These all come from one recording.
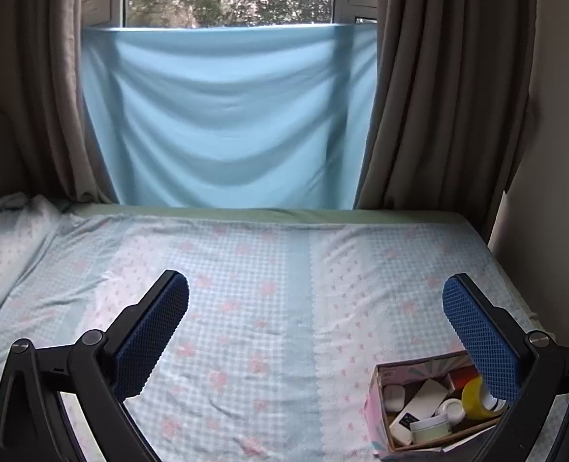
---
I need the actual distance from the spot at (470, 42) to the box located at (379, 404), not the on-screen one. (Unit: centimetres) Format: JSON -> {"estimate_cm": 99.8}
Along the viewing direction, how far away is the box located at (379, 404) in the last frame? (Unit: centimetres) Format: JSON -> {"estimate_cm": 42.7}
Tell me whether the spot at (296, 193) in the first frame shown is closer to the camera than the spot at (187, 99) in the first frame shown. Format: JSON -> {"estimate": false}
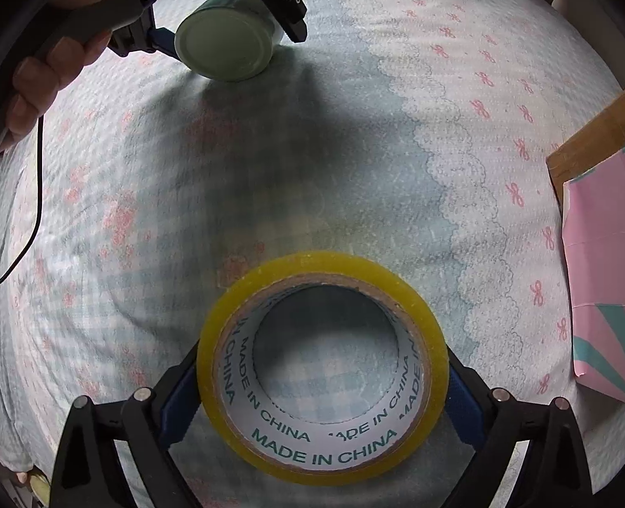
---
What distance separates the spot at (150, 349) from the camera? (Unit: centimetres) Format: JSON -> {"estimate_cm": 12.3}
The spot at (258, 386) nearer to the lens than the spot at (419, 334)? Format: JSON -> {"estimate": false}
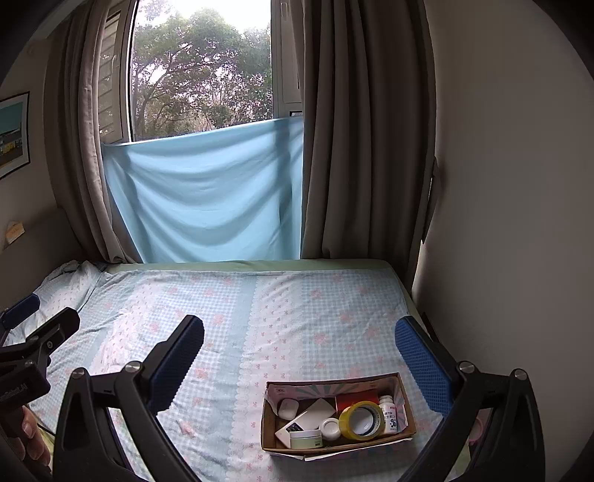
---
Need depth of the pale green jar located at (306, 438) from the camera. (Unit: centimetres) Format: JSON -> {"estimate_cm": 35.5}
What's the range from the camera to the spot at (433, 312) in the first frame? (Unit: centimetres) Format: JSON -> {"estimate_cm": 66.5}
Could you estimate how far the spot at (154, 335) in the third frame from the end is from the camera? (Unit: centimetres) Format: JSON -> {"estimate_cm": 9.3}
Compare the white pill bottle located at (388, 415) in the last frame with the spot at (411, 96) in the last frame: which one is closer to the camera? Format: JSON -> {"estimate": "white pill bottle located at (388, 415) in the last frame"}
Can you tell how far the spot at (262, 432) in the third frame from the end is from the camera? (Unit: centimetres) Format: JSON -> {"estimate_cm": 47.3}
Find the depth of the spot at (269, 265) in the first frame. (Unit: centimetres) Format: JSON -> {"estimate_cm": 82.5}
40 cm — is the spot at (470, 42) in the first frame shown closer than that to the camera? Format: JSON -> {"estimate": false}
